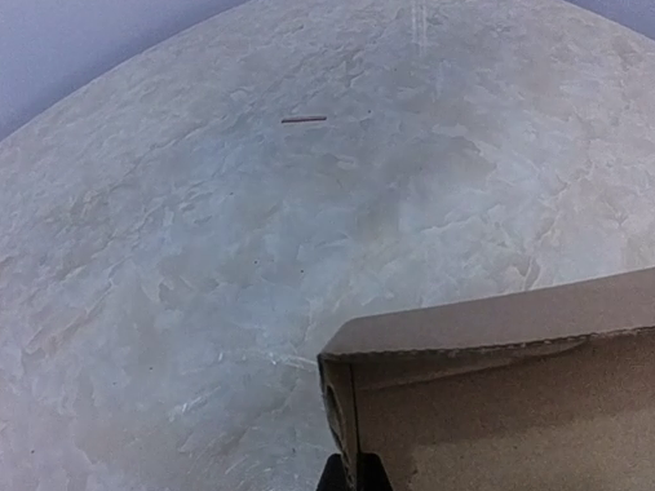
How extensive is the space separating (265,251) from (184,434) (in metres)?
0.116

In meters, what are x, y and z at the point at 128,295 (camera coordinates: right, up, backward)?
(-0.124, -0.031, -0.266)

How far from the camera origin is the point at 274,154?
0.326m

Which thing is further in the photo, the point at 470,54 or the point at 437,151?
the point at 470,54

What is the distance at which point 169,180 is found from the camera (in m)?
0.327

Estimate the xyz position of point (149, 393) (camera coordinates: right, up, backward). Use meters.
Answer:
(-0.096, -0.079, -0.224)

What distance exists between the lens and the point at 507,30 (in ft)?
1.331

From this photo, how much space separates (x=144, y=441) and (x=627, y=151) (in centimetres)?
36.6

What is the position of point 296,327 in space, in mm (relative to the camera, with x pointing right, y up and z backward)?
(-16, -43, -237)

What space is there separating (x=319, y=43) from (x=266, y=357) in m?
0.324

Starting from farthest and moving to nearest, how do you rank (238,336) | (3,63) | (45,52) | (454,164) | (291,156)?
(45,52), (3,63), (291,156), (454,164), (238,336)

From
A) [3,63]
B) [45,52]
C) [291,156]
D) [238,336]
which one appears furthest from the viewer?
[45,52]

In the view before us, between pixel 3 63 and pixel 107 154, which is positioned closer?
pixel 107 154

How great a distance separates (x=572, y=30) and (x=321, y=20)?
275 millimetres

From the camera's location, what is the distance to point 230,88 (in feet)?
1.293

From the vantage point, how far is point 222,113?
371 mm

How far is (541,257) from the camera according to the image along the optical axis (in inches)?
9.46

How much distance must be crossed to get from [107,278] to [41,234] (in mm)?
96

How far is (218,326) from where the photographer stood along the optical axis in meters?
0.244

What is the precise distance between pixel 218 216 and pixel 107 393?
5.25 inches

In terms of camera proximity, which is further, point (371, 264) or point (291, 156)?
point (291, 156)

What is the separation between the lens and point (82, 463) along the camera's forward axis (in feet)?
0.662

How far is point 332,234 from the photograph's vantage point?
10.74 inches
